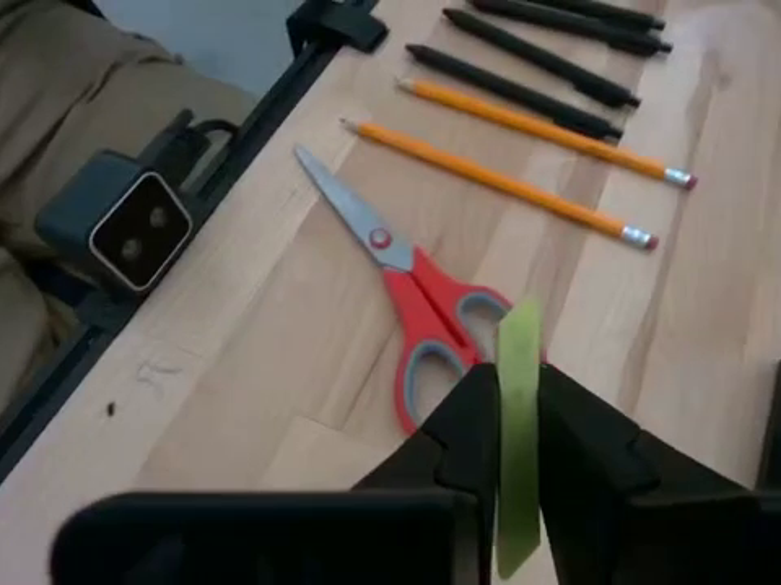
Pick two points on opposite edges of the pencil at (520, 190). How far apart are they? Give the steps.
Actual size ≈ 18.7 cm
Edge pixels: (342, 118), (656, 245)
Apparent size = √((656 - 342)² + (245 - 118)²) = 339 px
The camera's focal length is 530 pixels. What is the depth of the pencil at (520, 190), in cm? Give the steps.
Distance = focal length × actual size / apparent size = 530 × 18.7 / 339 = 29.2 cm
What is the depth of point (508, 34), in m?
0.334
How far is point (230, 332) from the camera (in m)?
0.240
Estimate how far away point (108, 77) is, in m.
0.544
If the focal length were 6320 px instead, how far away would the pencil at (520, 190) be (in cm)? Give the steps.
Distance = focal length × actual size / apparent size = 6320 × 18.7 / 339 = 348.6 cm
